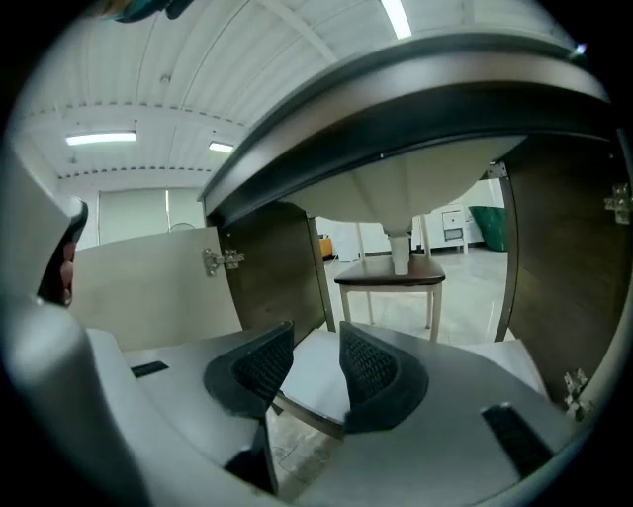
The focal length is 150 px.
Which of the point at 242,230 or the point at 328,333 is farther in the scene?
the point at 328,333

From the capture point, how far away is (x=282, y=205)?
0.525 metres

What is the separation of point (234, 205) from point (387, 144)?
254 millimetres

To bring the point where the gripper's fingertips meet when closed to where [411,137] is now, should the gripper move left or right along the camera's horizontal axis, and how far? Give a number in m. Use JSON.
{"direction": "right", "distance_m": 0.087}

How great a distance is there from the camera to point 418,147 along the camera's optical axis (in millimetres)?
98

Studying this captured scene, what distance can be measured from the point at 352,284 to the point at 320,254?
218 millimetres

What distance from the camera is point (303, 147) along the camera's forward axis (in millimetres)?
136

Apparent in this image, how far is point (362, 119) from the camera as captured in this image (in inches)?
3.90

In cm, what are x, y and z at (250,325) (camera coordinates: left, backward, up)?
(18.2, -36.7, -20.7)

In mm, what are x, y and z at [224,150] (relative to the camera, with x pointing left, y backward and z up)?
(1671, -2132, 1804)

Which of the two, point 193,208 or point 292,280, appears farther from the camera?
point 193,208

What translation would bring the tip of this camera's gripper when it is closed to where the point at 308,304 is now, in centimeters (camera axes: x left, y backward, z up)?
(2.8, -47.7, -16.7)

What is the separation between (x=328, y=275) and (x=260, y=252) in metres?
1.894

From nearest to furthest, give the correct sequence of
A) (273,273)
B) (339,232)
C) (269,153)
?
(269,153)
(273,273)
(339,232)

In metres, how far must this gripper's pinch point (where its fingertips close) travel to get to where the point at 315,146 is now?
0.160

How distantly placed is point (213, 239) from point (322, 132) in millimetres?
306

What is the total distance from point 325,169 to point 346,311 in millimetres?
582

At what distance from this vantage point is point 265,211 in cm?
45.9

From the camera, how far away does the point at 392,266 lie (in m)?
0.578

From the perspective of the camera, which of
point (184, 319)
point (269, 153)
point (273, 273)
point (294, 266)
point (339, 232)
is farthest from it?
point (339, 232)

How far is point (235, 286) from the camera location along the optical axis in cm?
34.8

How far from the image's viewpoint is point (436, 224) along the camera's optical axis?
176.8 centimetres

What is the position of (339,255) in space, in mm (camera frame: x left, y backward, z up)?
(-464, -2982, -118)

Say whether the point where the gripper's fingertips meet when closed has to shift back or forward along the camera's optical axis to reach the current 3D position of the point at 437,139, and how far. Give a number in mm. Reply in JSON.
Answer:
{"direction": "back", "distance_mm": 20}

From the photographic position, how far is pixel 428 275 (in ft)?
1.277

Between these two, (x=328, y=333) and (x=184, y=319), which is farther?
(x=328, y=333)

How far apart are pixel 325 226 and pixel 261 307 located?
124.69 inches
